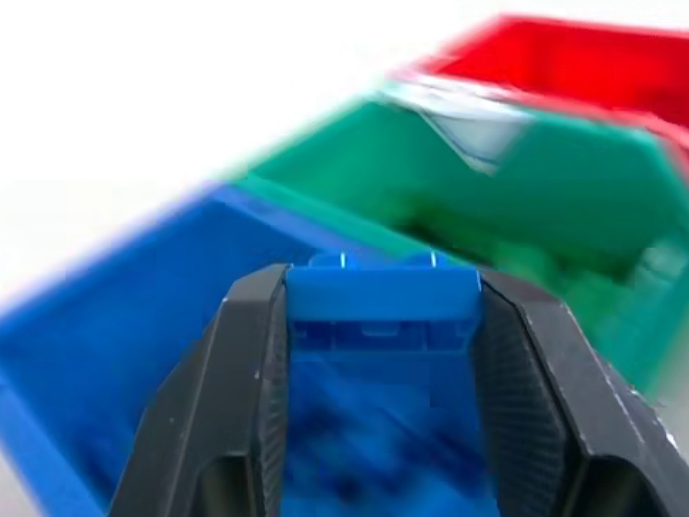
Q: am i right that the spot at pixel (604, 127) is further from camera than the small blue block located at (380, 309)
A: Yes.
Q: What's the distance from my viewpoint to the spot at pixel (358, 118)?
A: 276 mm.
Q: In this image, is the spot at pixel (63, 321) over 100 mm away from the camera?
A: Yes.
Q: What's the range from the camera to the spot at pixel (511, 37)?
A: 359 mm.
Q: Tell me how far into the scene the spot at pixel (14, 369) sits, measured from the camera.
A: 189 mm.
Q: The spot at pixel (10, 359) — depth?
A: 189 mm.
